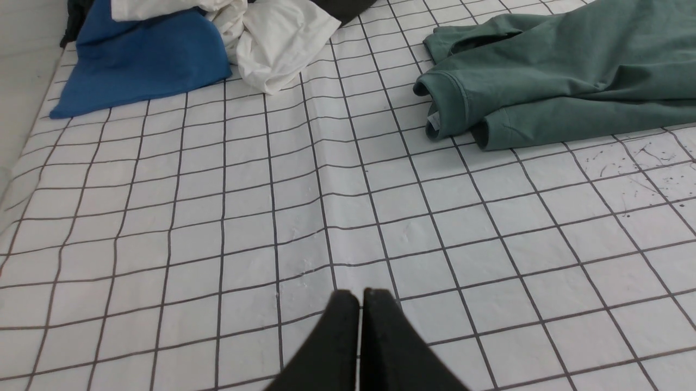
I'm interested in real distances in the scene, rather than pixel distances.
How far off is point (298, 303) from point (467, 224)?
15.7 centimetres

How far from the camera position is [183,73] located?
24.35 inches

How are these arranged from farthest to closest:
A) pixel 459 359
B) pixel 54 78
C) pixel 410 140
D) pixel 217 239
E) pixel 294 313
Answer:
pixel 54 78, pixel 410 140, pixel 217 239, pixel 294 313, pixel 459 359

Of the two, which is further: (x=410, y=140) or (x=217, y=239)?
(x=410, y=140)

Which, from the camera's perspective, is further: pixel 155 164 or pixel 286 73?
pixel 286 73

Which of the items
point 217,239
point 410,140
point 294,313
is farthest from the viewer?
point 410,140

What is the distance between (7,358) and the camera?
0.38 meters

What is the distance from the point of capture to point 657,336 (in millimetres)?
336

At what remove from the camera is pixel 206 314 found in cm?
39.1

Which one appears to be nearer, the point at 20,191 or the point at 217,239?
the point at 217,239

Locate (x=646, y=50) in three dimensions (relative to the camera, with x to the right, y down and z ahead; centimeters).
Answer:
(30.0, -15.4, 49.9)

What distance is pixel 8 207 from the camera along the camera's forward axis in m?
0.50

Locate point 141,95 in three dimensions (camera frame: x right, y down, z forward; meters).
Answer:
(-0.261, -0.132, 0.616)

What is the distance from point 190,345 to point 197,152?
23.1 cm

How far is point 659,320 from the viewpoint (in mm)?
343

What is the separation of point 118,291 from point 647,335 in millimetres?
409

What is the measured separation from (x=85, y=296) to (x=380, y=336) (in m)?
0.40

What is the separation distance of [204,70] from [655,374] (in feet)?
1.83

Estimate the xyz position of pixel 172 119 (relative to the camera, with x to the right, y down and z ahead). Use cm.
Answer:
(-21.1, -9.8, 58.2)

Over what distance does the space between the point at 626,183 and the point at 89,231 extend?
1.604ft

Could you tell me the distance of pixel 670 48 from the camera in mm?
494

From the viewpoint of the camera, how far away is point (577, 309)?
0.36 meters

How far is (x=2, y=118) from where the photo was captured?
65.9 cm
